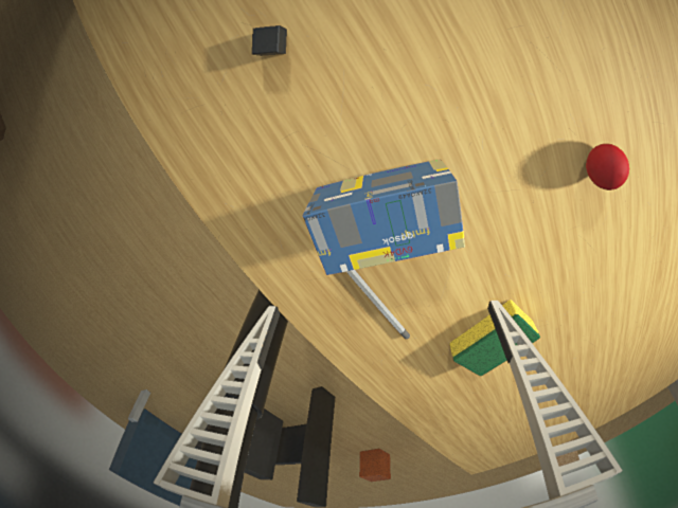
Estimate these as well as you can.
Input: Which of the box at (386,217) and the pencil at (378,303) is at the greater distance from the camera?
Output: pencil
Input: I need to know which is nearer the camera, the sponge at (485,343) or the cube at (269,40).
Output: cube
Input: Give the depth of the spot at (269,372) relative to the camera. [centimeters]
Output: 51.0
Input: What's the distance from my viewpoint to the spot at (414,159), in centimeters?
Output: 22.7
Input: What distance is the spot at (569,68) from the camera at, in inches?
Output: 6.3
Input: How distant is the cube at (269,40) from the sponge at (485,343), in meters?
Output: 0.348
